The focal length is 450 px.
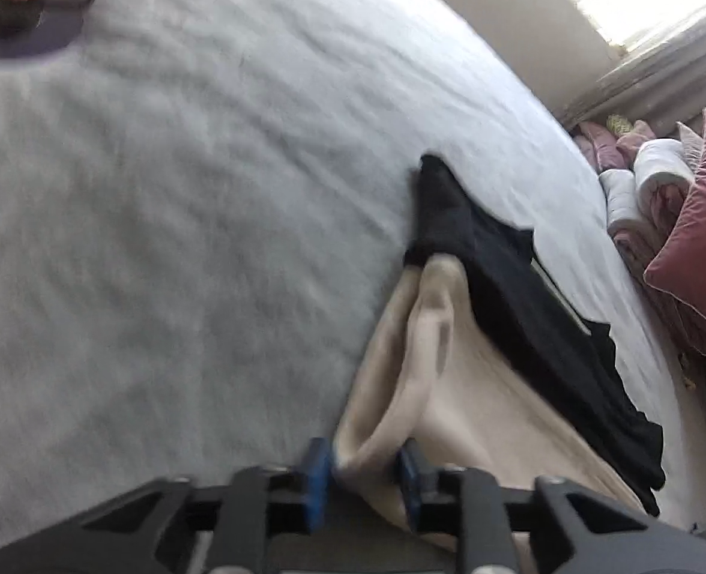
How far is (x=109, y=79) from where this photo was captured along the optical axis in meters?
0.181

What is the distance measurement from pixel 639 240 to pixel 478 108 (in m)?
0.557

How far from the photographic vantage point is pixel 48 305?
4.62 inches

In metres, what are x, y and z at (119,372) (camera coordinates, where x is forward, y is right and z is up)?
(0.124, -0.072, -0.025)

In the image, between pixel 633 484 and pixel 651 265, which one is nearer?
pixel 633 484

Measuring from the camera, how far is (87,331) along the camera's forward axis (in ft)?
0.402

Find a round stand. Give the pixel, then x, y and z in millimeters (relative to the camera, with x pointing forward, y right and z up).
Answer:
[51, 33], at (170, -158, 140)

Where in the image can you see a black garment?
[535,314]

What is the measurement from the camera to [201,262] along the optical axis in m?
0.166

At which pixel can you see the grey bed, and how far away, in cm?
[126, 249], 14.7 cm

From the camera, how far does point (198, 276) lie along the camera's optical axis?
0.532ft

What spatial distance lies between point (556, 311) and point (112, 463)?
0.346 metres

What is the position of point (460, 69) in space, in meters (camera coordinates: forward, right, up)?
(0.707, 0.183, 0.386)

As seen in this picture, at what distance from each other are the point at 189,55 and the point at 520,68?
233.7 cm

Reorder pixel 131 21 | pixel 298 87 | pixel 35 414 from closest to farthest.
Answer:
pixel 35 414 → pixel 131 21 → pixel 298 87

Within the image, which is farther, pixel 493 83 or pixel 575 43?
pixel 575 43

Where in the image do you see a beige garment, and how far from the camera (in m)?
[487, 398], 0.234 m

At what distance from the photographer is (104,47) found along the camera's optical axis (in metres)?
0.190

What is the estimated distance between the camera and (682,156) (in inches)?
39.10

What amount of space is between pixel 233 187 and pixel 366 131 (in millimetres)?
154

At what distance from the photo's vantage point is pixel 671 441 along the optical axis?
0.512 meters
